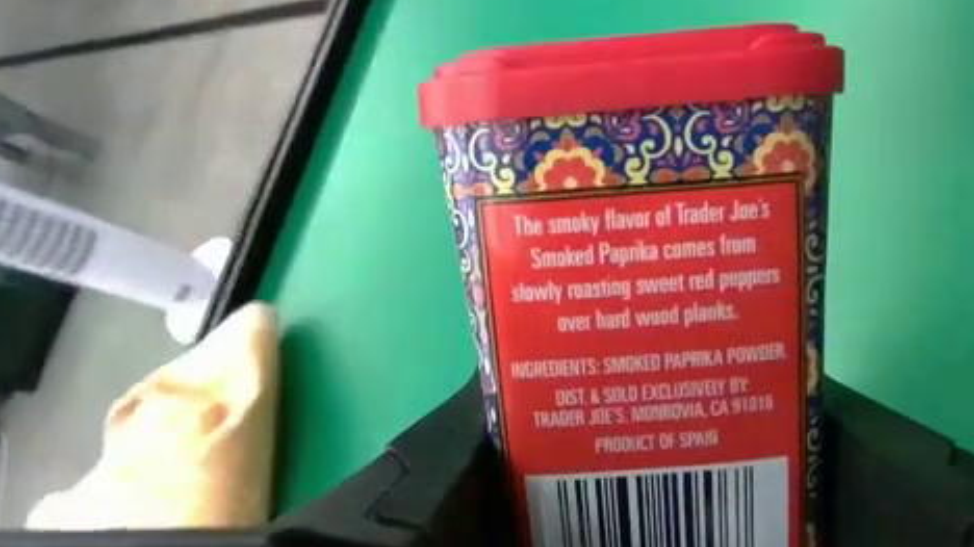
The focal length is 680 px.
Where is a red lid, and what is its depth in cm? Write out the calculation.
Location: (739, 63)
Edge pixels: (421, 90), (842, 54)
Apparent size = sqrt((842 - 421)^2 + (90 - 54)^2) = 423 px
True size ≈ 4.3 cm
Distance = focal length * true size / apparent size = 680 * 4.3 / 423 = 6.9 cm
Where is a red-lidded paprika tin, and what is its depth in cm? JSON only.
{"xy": [633, 148], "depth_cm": 6.8}
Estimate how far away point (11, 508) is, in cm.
204.7
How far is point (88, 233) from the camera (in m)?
1.567
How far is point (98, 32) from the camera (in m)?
2.978
